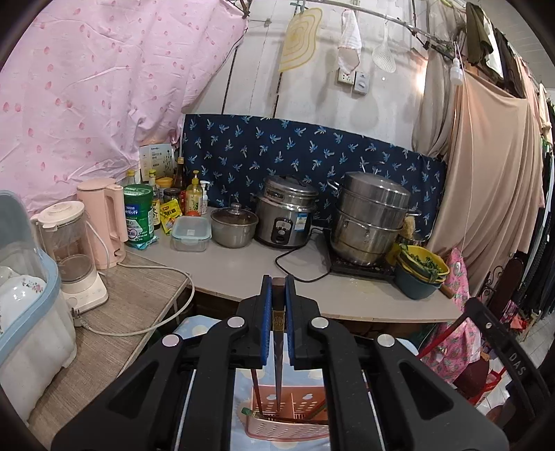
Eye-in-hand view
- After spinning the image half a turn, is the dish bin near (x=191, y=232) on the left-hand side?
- No
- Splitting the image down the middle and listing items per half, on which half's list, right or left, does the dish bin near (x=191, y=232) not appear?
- Right
